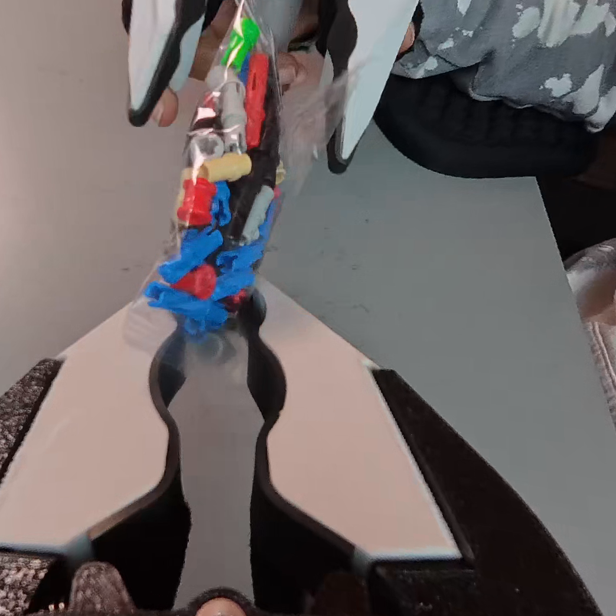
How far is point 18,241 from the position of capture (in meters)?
0.197

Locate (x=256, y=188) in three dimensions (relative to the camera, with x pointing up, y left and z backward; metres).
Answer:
(0.027, 0.014, -0.107)

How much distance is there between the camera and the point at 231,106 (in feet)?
0.338

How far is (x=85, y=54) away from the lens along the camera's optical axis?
0.285 meters

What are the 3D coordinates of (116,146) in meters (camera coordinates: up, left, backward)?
(0.090, 0.110, -0.251)

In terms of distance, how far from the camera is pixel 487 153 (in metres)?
0.335

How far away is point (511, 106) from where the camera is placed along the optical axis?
0.370m

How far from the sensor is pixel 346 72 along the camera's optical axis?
14.7 centimetres

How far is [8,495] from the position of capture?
0.201 feet

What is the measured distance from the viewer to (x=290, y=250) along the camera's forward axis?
253 mm

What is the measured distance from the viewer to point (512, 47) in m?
0.331
